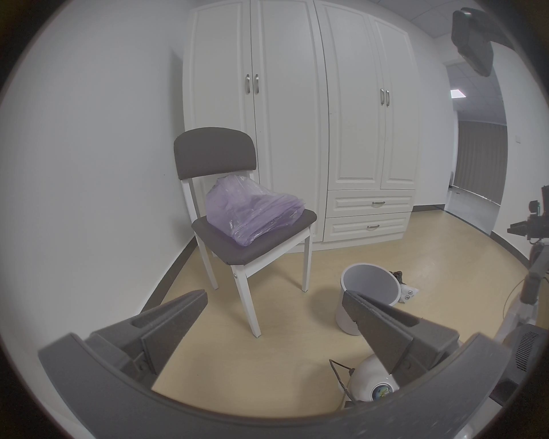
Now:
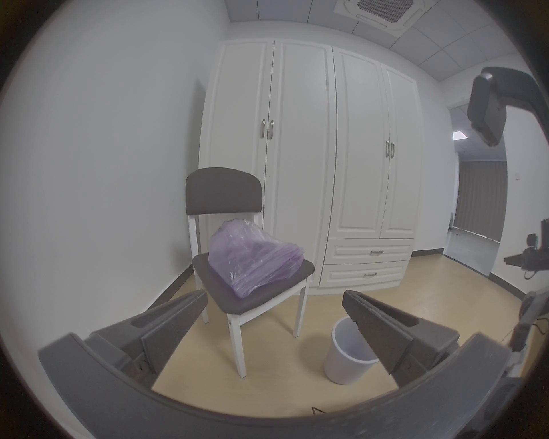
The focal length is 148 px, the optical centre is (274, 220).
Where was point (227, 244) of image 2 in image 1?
[224, 198]
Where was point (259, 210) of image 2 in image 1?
[254, 168]
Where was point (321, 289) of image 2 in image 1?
[325, 243]
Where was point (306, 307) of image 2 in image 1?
[313, 263]
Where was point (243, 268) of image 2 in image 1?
[242, 217]
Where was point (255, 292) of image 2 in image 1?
[258, 241]
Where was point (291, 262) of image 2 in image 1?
[292, 210]
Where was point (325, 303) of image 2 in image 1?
[330, 258]
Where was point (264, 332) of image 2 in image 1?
[273, 290]
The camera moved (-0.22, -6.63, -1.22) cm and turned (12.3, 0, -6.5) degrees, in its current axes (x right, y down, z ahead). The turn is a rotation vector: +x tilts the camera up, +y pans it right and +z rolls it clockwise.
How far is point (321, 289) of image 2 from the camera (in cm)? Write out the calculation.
Match in image 1: (325, 243)
Lens distortion: too large to triangulate
Depth by eye ~ 97.6 cm
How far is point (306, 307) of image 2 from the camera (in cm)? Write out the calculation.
Match in image 1: (313, 263)
Lens distortion: too large to triangulate
Depth by eye ~ 86.2 cm
